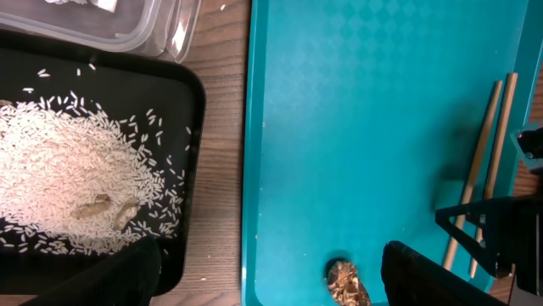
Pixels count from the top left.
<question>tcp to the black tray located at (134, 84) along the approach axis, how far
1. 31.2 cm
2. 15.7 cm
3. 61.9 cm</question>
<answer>2</answer>
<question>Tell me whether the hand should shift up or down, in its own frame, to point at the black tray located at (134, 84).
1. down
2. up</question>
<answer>2</answer>
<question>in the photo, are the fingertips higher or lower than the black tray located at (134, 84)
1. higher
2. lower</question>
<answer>2</answer>
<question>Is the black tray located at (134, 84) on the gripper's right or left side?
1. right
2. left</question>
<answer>2</answer>
